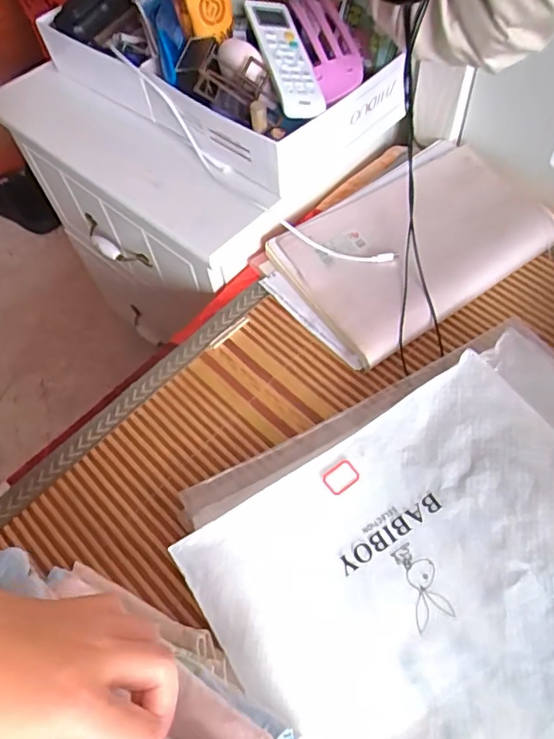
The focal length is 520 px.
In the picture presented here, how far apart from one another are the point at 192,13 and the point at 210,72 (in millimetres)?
77

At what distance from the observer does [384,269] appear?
0.535 meters

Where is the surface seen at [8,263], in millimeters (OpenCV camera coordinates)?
(-595, -236, 1176)

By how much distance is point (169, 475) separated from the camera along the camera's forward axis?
464mm

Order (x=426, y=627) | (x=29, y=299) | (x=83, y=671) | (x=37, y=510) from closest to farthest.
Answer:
(x=83, y=671) → (x=426, y=627) → (x=37, y=510) → (x=29, y=299)

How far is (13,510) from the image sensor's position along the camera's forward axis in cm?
45.6

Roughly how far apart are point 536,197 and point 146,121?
1.510 ft

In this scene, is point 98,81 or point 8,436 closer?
point 98,81

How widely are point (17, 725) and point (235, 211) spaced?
0.441 metres

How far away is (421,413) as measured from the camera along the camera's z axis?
1.440ft

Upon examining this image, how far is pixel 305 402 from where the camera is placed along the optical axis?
0.496 metres

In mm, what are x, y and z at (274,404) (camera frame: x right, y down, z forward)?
(-2, 33, 495)

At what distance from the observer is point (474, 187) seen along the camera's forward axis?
57.1 cm

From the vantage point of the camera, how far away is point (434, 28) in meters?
0.412

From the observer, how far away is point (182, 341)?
541mm

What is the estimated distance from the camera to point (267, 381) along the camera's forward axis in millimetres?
509

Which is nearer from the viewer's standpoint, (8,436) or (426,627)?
(426,627)

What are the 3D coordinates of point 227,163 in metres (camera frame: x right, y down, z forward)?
(-0.054, -0.223, 0.568)

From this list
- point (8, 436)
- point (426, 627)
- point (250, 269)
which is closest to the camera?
point (426, 627)

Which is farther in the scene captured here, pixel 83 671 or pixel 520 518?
pixel 520 518

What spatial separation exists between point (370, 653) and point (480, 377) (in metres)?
0.229

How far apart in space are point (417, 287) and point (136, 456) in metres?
0.315

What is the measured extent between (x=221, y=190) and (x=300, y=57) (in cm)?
14.8
